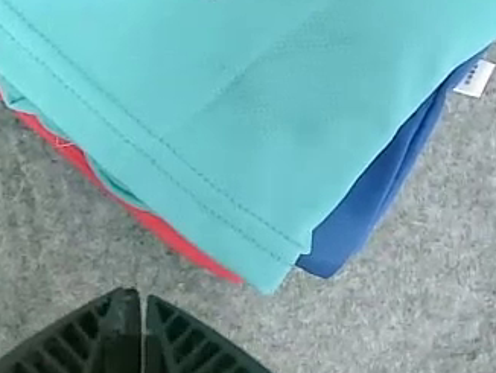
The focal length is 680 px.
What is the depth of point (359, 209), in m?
0.23
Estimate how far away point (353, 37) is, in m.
0.20
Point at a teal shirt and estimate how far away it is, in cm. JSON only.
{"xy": [228, 11], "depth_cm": 20.7}
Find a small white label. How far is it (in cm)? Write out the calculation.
Pixel: (472, 87)
Endpoints: (465, 94), (493, 62)
Apparent size = sqrt((493 - 465)^2 + (94 - 62)^2) = 43 px
True size ≈ 1.5 cm
Distance from the camera = focal length * true size / apparent size = 680 * 1.5 / 43 = 23.7 cm
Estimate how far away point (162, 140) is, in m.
0.20
